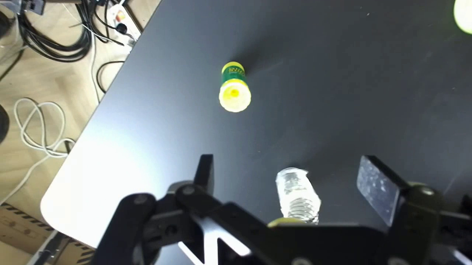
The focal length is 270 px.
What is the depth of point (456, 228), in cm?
11.2
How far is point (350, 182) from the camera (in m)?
0.458
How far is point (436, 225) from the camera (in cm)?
8.8
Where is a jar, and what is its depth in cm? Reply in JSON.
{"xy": [297, 191], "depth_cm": 38.7}
